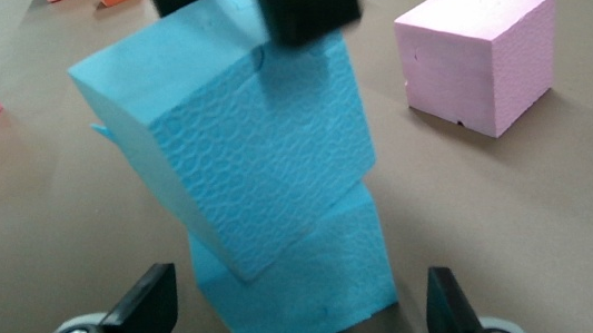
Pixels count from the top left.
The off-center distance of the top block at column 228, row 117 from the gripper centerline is 1.7 cm left.
